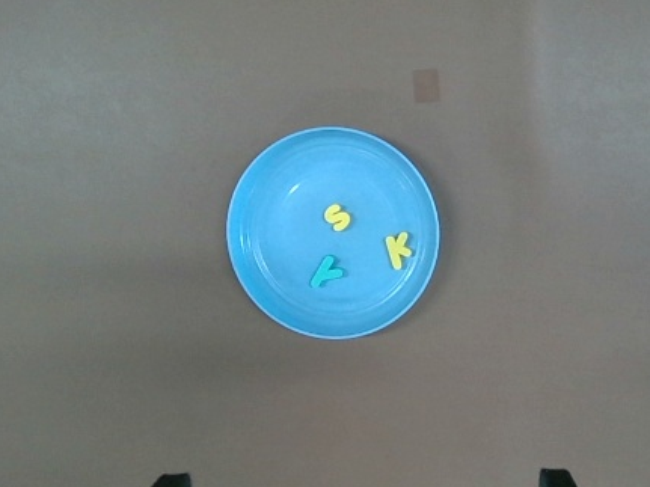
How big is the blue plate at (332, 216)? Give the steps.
Physical size ≈ 19.7 cm
Edge pixels: (257, 157), (408, 308)
Apparent size = sqrt((408 - 257)^2 + (308 - 157)^2) = 214 px
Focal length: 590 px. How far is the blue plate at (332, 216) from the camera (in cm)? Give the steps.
Depth = focal length * physical size / apparent size = 590 * 19.7 / 214 = 54.3 cm
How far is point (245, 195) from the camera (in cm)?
54.1
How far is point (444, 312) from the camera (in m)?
0.574
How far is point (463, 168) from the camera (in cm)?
55.2
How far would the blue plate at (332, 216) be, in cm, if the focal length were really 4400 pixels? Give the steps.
Depth = focal length * physical size / apparent size = 4400 * 19.7 / 214 = 405.0 cm
